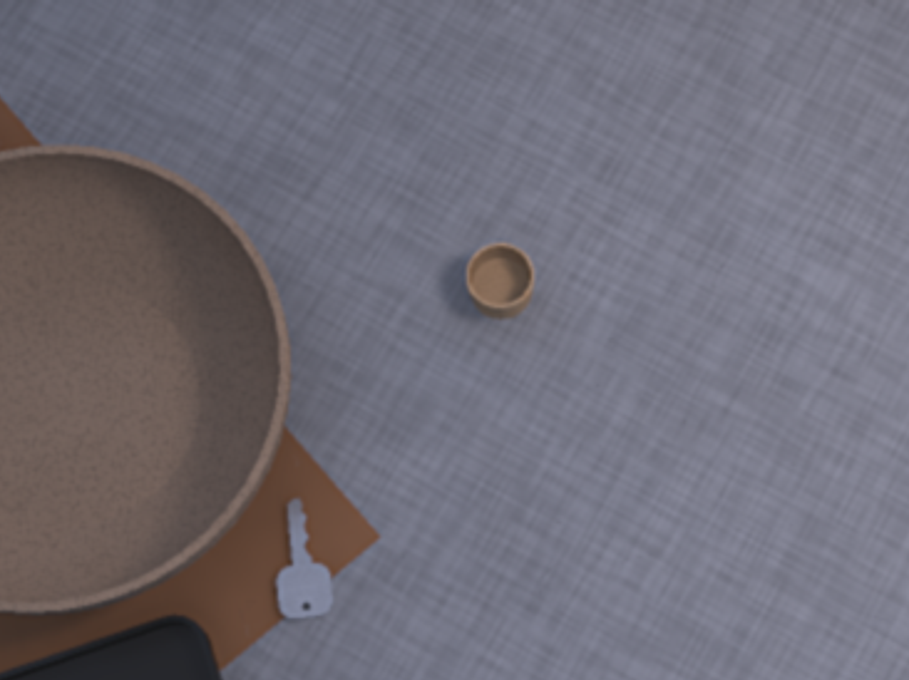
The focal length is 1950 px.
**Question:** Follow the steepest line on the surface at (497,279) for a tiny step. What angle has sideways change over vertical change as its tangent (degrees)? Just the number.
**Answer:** 90

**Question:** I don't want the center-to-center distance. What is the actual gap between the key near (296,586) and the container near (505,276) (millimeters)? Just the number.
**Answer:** 126

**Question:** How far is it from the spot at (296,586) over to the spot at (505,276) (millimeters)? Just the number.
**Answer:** 181

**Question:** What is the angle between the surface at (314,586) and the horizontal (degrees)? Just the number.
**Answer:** 0

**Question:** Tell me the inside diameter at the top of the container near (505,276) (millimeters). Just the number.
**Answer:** 30

